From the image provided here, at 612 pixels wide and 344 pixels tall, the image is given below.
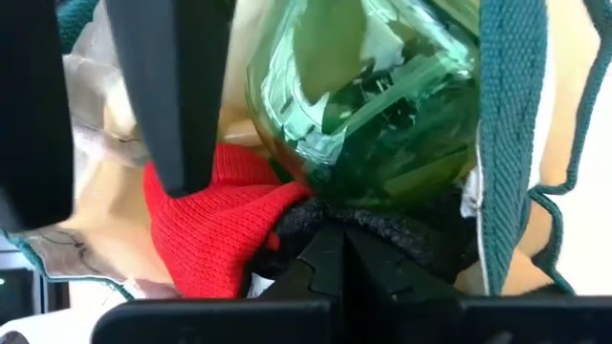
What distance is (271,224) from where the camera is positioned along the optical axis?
9.7 centimetres

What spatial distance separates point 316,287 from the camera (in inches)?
2.40

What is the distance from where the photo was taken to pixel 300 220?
0.098 m

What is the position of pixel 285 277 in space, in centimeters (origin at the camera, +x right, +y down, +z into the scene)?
(-0.5, 2.2, 6.5)

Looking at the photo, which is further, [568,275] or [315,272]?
[568,275]

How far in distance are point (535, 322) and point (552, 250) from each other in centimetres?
15.1

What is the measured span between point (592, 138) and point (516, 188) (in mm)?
111

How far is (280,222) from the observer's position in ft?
0.322

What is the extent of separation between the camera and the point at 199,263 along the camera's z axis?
98 mm

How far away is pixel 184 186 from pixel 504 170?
78 mm

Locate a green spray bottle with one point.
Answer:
(372, 105)

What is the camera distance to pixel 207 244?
0.097 m

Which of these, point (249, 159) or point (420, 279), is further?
point (249, 159)

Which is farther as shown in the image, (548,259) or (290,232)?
(548,259)

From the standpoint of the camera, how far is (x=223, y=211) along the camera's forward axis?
102mm

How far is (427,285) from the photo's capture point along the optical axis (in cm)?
6.1

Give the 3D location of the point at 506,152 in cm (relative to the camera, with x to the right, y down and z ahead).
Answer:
(5.0, -0.6, 7.8)

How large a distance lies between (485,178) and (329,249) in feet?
0.142
